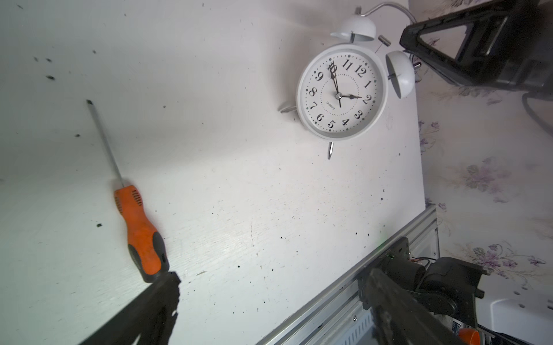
How far is it, along the gripper's heading, from the fingertips to the orange-and-black screwdriver (inches)? Answer in JSON. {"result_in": 2.3}
In order to align with the orange-and-black screwdriver, should the arm translate left or right? Answer in JSON. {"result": "left"}
